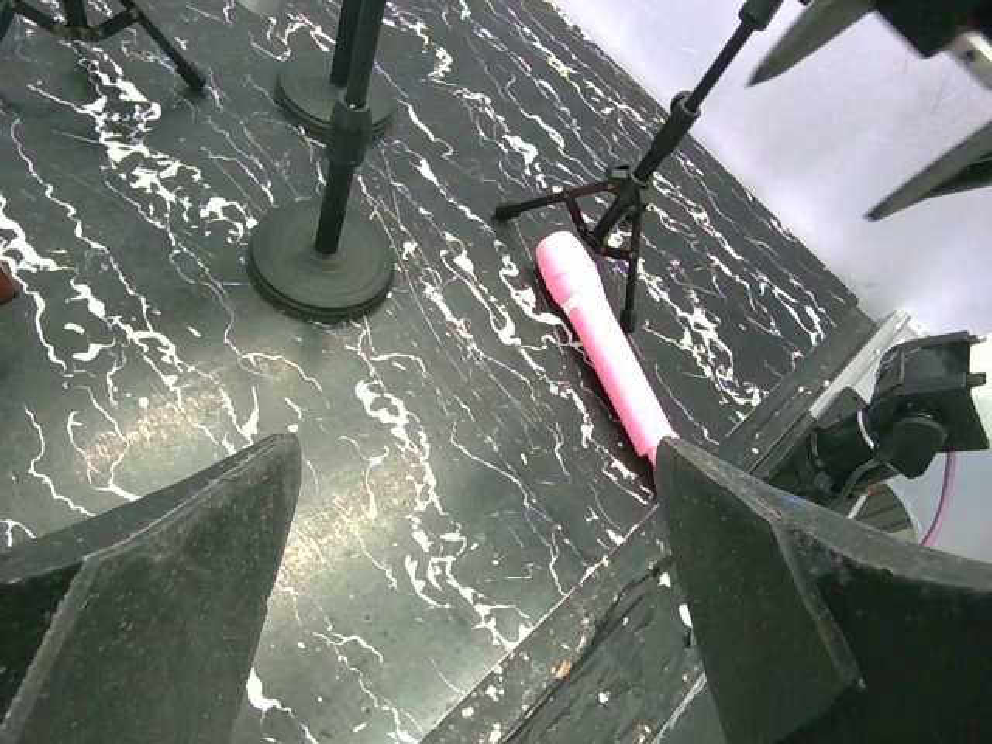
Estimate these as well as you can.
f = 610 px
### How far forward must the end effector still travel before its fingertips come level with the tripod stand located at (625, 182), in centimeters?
approximately 36.6 centimeters

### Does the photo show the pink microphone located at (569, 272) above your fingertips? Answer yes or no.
yes

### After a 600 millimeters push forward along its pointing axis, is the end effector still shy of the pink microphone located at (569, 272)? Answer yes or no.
no

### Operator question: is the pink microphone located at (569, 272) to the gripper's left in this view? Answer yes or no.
no

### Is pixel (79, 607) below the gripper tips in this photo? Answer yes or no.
yes

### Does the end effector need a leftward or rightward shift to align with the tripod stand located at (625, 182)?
right

